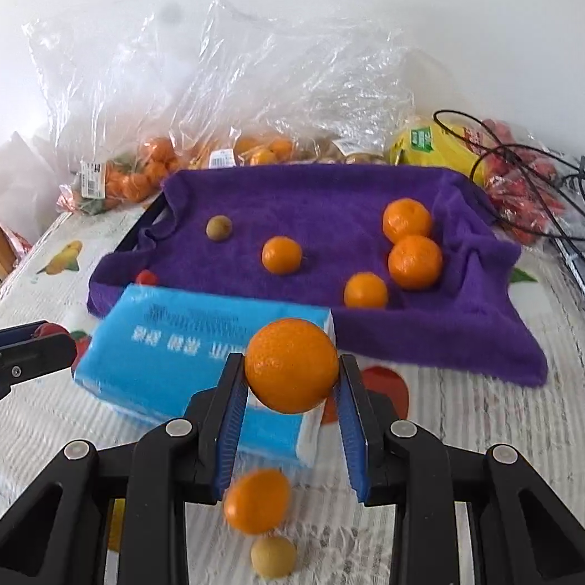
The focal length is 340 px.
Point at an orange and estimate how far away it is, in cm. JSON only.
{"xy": [291, 364], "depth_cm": 10.3}
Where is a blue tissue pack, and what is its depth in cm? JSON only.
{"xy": [162, 346], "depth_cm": 18.9}
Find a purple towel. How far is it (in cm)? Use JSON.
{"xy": [464, 324], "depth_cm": 19.8}
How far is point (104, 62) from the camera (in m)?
0.31
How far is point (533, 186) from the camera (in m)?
0.27
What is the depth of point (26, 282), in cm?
36.4
